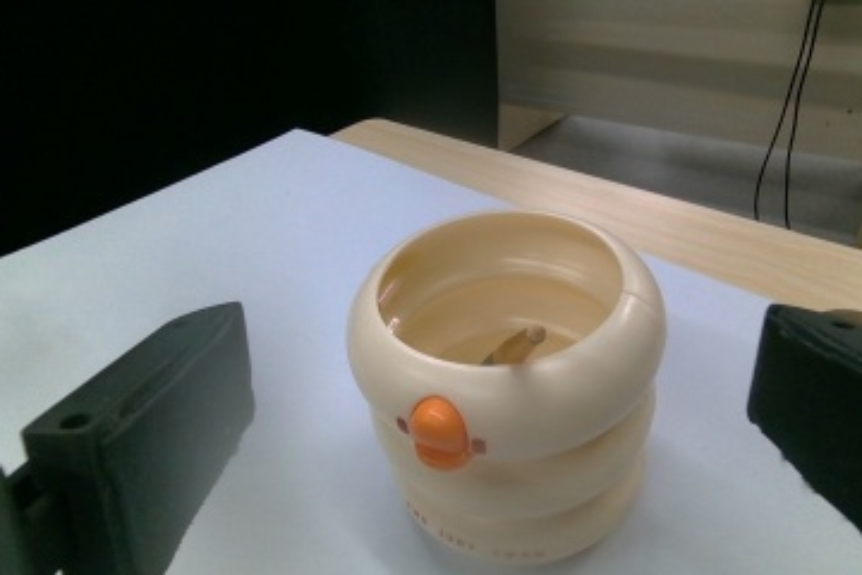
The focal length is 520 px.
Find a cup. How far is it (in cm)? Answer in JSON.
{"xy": [489, 396], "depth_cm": 13.2}
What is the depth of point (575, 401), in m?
0.133
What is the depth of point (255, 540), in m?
0.211
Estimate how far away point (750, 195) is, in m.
1.443
